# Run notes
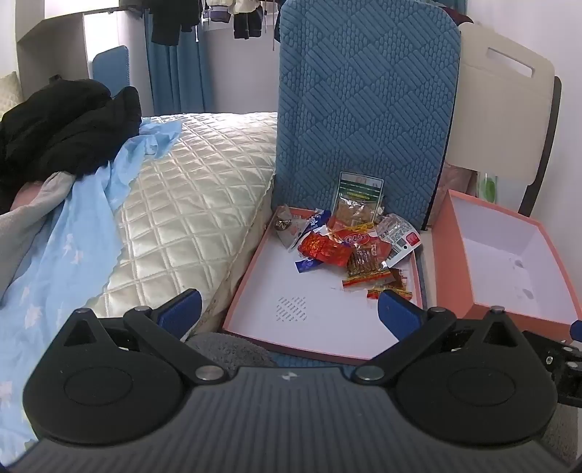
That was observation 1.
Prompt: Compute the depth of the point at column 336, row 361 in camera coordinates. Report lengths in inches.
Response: 15.5

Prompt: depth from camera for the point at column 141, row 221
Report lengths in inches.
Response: 16.5

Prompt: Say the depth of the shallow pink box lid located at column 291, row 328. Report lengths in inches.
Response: 17.9

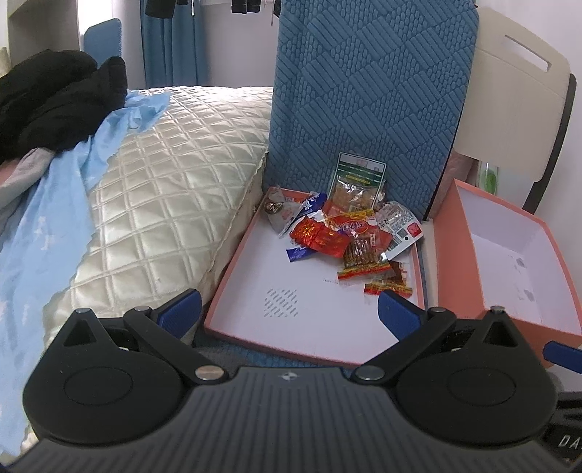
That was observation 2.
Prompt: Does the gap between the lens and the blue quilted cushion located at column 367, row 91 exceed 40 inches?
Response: no

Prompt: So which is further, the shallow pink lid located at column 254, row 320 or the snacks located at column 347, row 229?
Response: snacks

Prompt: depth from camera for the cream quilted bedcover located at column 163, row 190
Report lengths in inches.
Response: 15.1

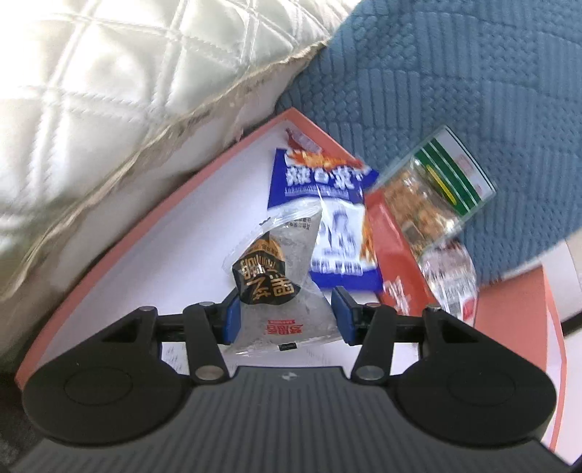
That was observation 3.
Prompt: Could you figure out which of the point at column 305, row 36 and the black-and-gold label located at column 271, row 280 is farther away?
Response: point at column 305, row 36

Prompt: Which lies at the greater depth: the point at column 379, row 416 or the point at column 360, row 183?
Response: point at column 360, row 183

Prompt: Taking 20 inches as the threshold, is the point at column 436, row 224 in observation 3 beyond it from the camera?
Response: no

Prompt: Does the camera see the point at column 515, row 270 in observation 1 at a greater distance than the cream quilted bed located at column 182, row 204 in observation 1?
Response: yes

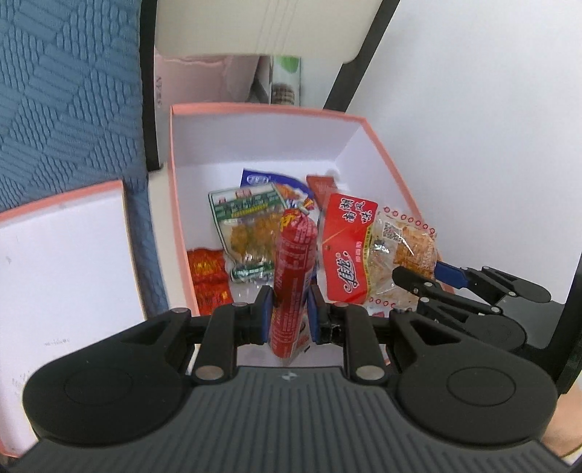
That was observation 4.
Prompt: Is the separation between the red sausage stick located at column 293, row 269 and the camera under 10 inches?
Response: yes

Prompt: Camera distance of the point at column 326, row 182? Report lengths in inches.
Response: 17.6

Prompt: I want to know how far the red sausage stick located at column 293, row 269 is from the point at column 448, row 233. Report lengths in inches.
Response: 18.5

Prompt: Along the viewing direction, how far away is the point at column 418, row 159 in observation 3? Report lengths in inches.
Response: 10.8

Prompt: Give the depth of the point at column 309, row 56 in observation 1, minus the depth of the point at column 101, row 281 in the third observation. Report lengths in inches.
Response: 12.1

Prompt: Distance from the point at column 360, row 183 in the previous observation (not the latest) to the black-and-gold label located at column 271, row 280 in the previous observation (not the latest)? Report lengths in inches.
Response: 6.5

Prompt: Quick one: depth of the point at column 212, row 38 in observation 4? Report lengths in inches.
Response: 9.9

